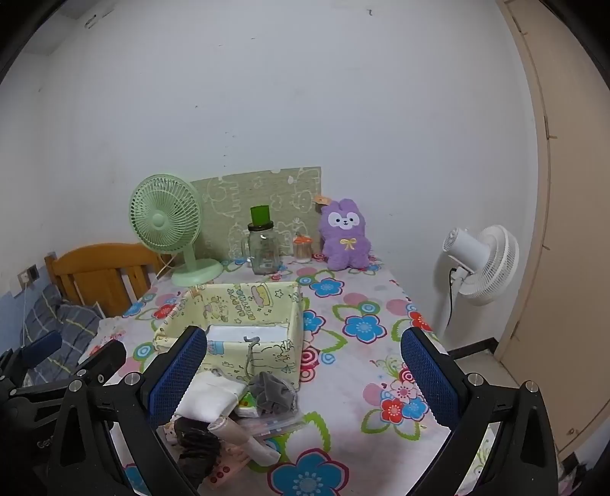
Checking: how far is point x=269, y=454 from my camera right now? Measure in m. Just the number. 0.180
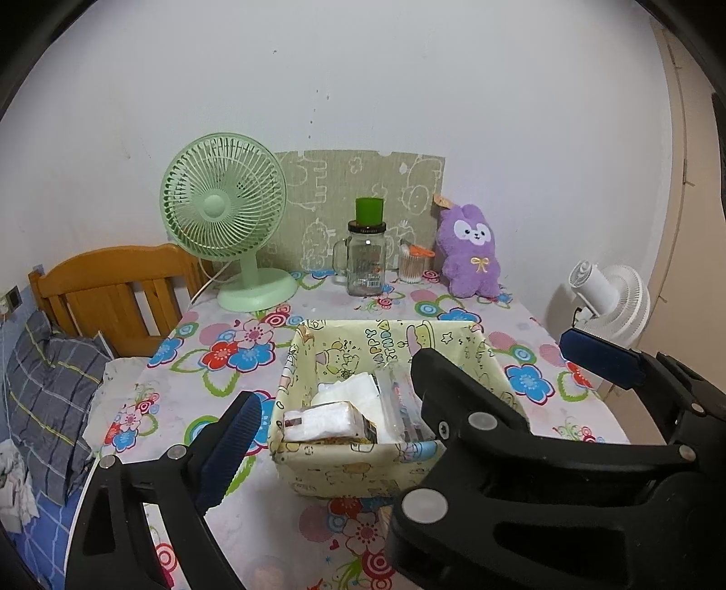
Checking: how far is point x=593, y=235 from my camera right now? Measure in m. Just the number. 0.664
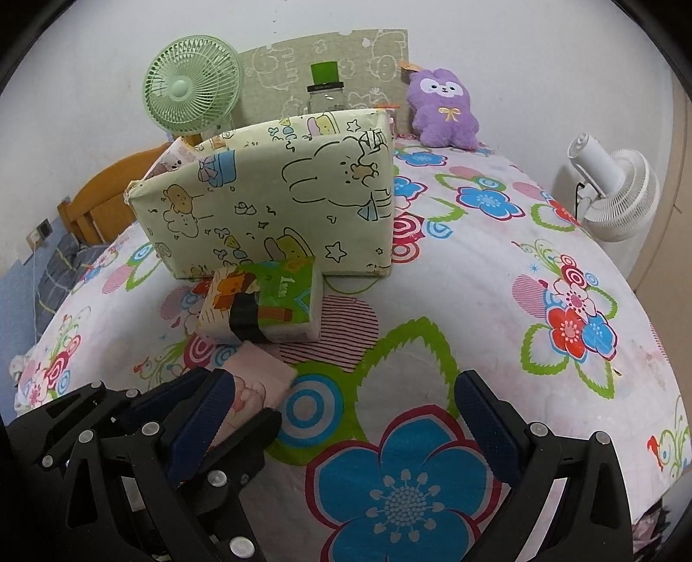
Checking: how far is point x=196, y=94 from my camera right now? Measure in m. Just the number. 0.315
